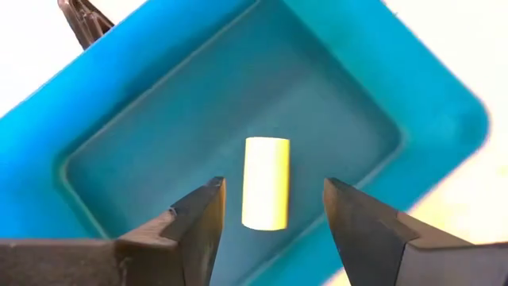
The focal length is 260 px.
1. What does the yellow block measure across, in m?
about 0.035 meters
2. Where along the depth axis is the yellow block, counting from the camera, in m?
about 0.186 meters
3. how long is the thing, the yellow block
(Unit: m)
about 0.067 meters
